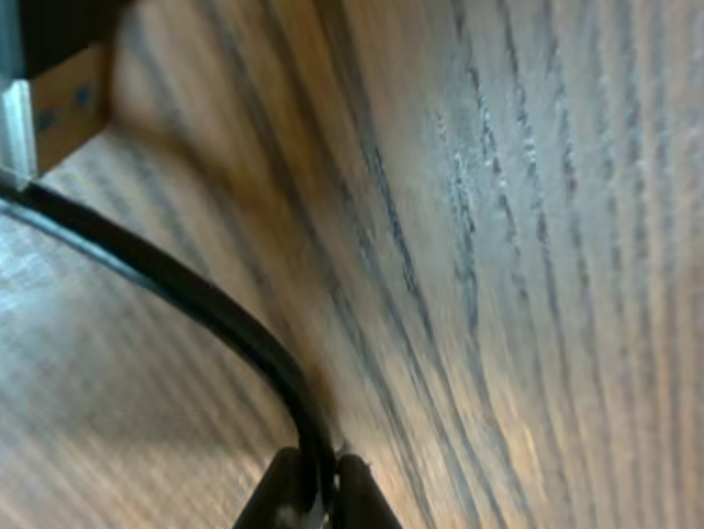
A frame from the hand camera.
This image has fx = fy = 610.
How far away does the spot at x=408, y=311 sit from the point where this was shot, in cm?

Close to 9.0 cm.

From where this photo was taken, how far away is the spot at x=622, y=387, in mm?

The depth is 107 mm.

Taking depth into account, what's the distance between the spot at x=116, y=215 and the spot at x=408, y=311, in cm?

Roughly 4.3 cm.

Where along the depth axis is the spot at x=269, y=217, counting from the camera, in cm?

I'd say 7.8 cm.

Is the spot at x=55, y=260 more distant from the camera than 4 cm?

yes

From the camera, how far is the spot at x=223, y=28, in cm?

Maybe 6.5 cm.

